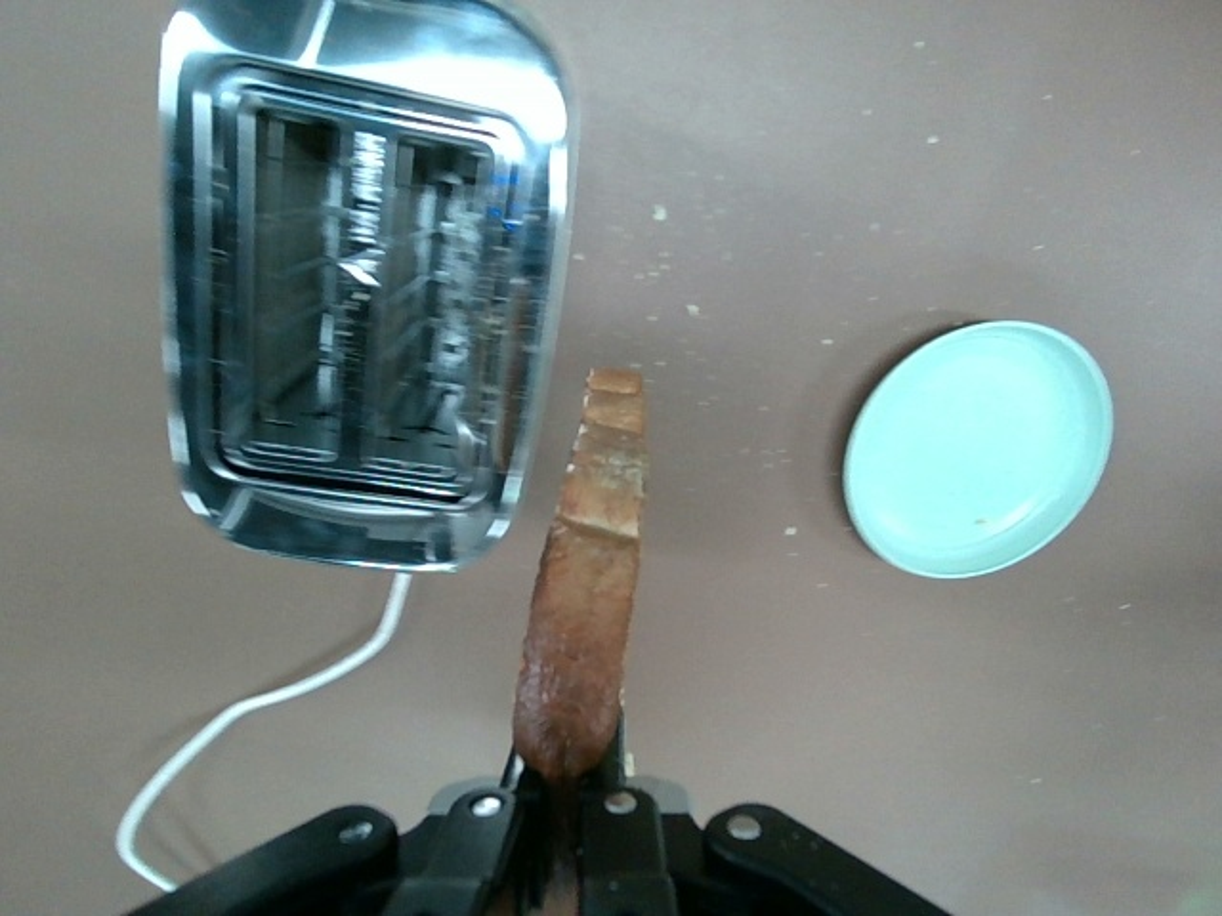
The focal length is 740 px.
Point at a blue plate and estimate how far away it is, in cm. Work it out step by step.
Location: (982, 437)
Edges: (876, 551), (1080, 347)
Size in pixels = √((1080 − 876)² + (551 − 347)²) = 288 px
True size ≈ 20.1 cm
Distance from the camera = focal length × true size ÷ size in pixels = 740 × 20.1 ÷ 288 = 51.6 cm
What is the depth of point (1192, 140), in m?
0.489
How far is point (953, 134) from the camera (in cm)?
47.2
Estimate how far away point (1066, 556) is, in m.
0.603
